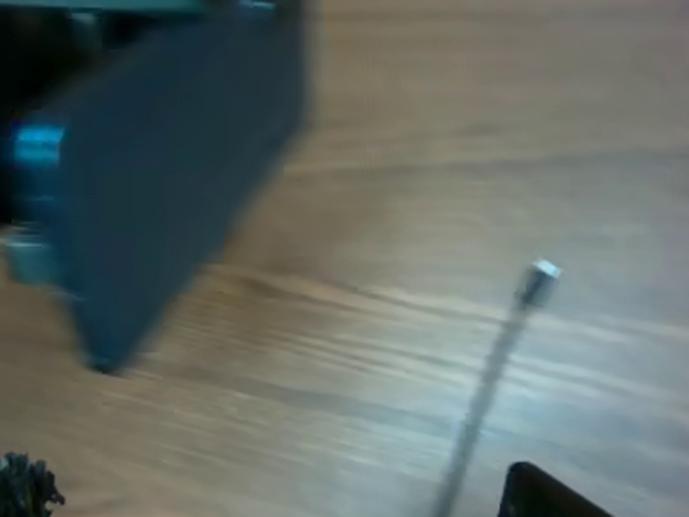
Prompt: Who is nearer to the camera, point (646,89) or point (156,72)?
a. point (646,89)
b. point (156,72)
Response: b.

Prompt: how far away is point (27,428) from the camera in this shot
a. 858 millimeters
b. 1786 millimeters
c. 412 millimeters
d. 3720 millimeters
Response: c.

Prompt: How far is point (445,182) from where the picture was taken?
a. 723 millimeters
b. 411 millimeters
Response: b.

